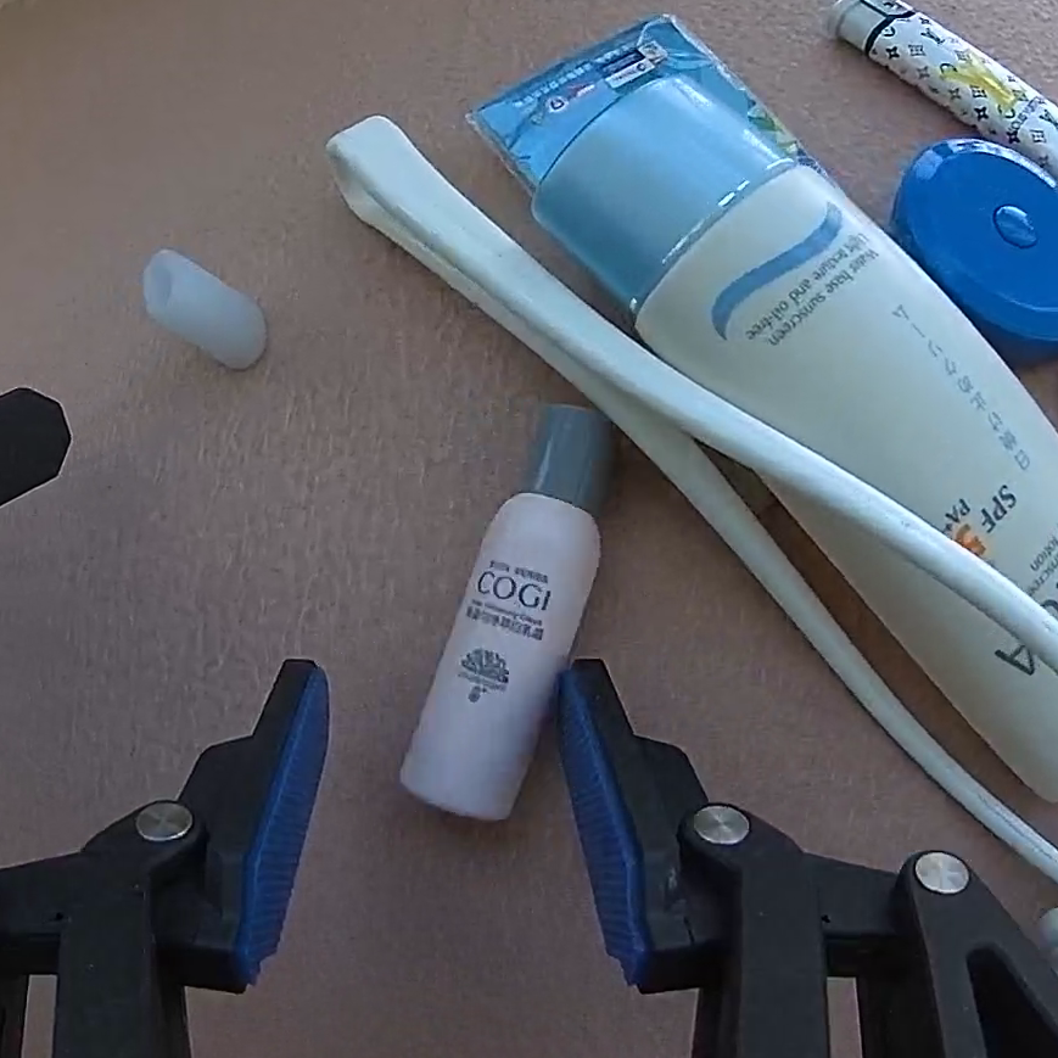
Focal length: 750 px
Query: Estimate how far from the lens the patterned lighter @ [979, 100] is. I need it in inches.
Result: Approx. 4.7 inches
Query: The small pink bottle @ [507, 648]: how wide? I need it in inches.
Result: Approx. 0.8 inches
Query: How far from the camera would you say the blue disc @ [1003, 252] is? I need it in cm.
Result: Approx. 10.7 centimetres
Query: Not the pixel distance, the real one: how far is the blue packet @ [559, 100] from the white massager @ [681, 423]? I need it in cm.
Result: Approx. 9.0 centimetres
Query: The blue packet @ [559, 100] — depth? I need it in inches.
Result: Approx. 6.0 inches
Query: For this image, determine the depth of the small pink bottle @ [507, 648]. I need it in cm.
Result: Approx. 11.8 centimetres
